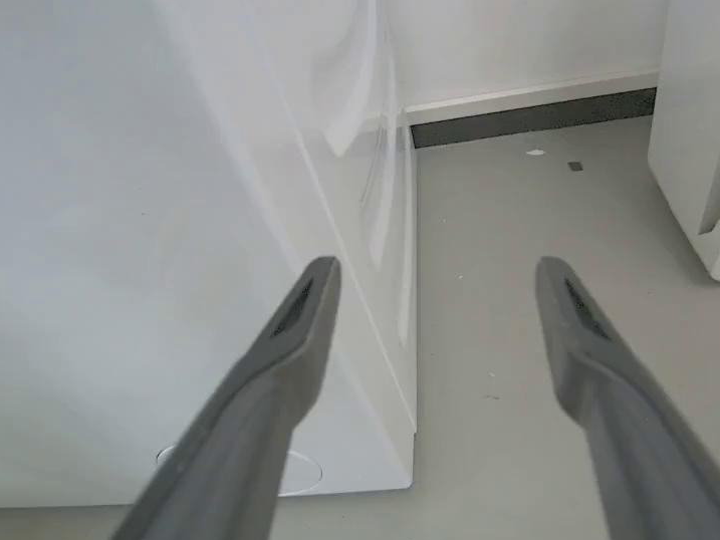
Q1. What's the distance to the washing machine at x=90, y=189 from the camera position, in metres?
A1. Approximately 0.18 m.

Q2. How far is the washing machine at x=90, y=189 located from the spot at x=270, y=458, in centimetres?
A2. Close to 15 cm.

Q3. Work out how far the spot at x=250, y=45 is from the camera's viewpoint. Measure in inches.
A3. It's about 7 in away.

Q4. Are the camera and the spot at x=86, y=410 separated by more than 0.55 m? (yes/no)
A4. No.

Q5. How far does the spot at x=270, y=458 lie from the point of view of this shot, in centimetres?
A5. I'd say 7 cm.

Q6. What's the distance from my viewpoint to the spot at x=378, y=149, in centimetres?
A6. 43 cm or so.

